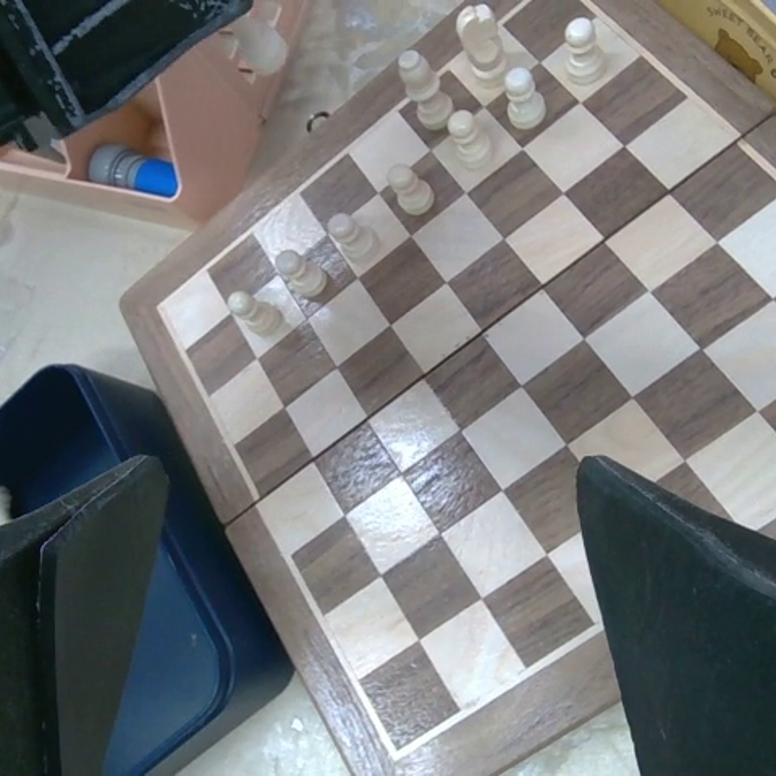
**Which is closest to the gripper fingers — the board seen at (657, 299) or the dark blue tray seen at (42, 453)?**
the board

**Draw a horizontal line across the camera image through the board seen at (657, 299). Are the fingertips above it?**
no

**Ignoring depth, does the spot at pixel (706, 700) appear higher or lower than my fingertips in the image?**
lower

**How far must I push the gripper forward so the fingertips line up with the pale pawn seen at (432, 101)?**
21.6 centimeters

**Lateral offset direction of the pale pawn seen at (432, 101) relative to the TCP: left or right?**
right

